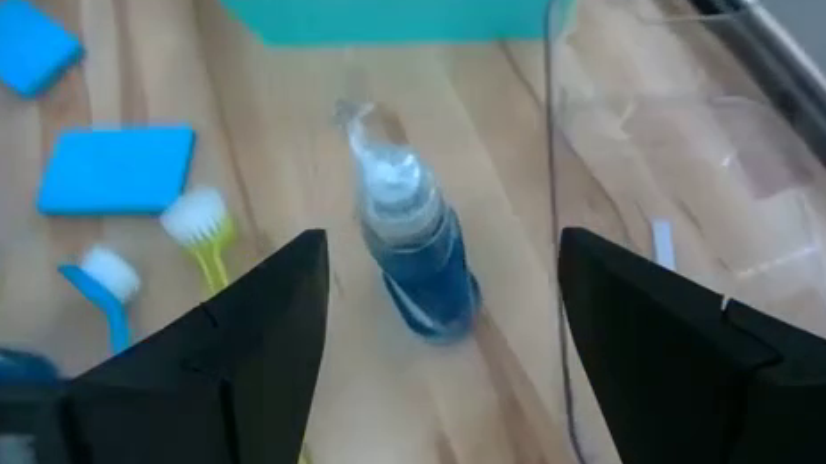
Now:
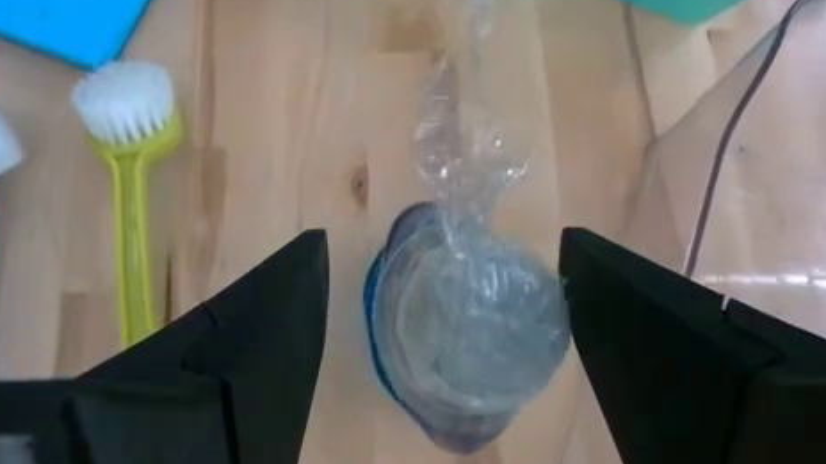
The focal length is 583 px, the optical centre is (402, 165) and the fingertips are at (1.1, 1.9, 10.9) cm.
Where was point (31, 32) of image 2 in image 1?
[123, 202]
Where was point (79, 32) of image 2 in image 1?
[151, 189]
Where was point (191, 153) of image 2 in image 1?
[245, 239]
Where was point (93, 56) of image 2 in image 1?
[164, 200]
